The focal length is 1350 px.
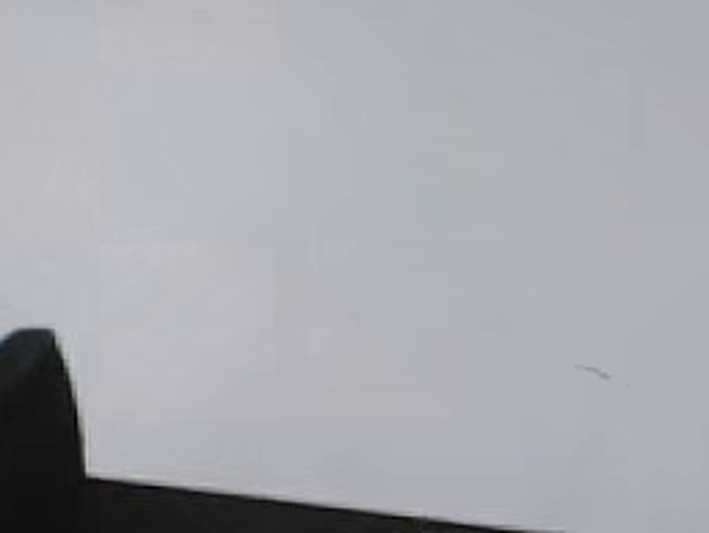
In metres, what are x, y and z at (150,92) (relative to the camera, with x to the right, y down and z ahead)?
(-0.049, -0.042, 0.330)

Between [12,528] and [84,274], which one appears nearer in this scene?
[12,528]

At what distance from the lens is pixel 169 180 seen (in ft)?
1.069

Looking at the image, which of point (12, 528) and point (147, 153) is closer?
point (12, 528)

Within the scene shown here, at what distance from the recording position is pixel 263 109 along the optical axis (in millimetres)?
327

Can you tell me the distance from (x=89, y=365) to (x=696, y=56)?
161 mm

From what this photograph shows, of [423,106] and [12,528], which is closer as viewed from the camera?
[12,528]

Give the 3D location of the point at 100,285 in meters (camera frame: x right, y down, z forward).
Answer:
(-0.059, 0.004, 0.323)

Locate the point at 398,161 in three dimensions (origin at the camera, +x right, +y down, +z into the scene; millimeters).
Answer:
(10, -25, 322)

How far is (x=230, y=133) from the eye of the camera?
1.072 ft

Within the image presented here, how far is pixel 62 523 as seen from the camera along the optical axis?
0.117 m

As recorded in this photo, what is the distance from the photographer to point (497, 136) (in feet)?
1.055

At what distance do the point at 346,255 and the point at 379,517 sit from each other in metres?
0.060

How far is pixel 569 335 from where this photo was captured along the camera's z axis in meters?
0.312

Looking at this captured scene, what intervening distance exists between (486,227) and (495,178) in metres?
0.012

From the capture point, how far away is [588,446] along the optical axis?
1.007 ft

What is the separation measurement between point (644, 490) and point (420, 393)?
0.054 m

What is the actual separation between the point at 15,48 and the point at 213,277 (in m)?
0.076

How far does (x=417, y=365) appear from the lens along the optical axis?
12.33 inches

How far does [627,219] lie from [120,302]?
0.120 metres

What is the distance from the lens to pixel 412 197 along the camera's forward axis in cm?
32.1
